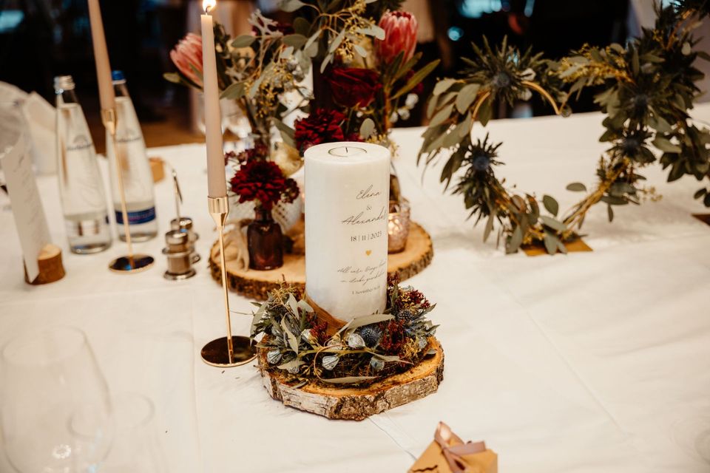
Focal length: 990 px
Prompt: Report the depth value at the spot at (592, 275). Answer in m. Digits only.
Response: 1.416

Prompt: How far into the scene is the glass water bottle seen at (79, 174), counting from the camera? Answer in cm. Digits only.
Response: 147.1

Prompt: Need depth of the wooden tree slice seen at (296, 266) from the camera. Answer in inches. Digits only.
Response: 54.9

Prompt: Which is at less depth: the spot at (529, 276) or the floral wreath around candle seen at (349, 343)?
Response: floral wreath around candle seen at (349, 343)

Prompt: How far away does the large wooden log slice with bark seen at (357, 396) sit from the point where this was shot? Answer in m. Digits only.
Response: 1.087

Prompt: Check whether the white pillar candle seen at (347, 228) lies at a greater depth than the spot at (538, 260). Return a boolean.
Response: false

